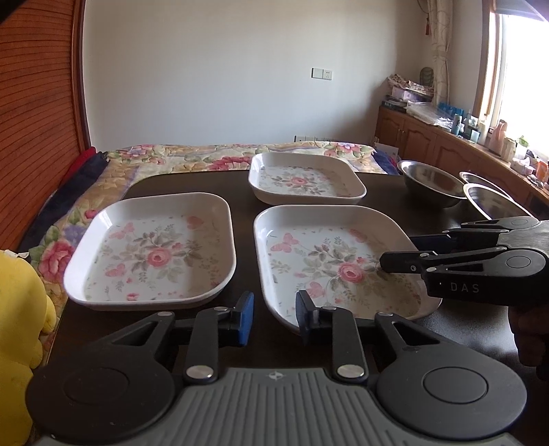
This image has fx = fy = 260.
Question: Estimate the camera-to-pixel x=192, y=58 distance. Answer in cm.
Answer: About 150.3 cm

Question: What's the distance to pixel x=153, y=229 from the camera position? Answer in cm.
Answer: About 24.5 cm

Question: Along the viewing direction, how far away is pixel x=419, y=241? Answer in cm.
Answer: About 21.7 cm

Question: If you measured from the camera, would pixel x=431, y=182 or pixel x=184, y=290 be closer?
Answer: Pixel x=184, y=290

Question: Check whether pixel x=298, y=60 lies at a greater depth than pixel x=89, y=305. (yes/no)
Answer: Yes

